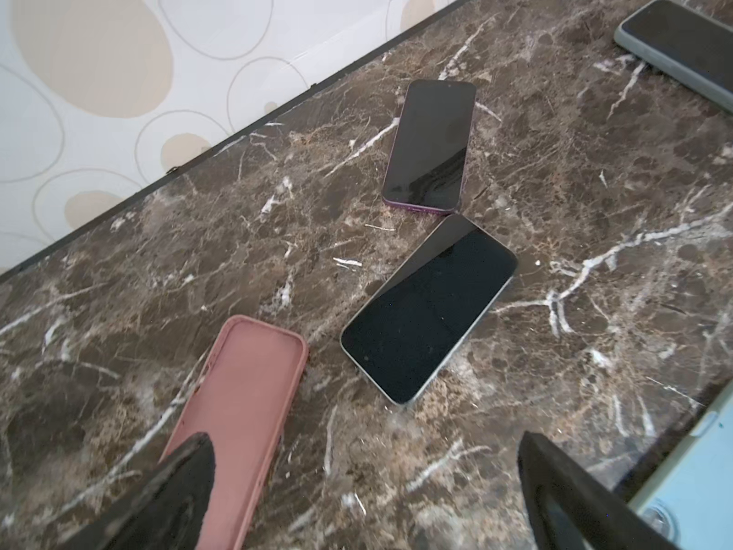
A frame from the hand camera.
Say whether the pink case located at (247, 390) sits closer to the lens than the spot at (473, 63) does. yes
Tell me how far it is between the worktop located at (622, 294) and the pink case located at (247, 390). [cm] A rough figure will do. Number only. 29
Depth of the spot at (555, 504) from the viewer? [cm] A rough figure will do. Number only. 8
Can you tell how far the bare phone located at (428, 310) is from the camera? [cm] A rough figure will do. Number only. 24
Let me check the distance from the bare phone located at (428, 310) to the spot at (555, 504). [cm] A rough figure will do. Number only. 16
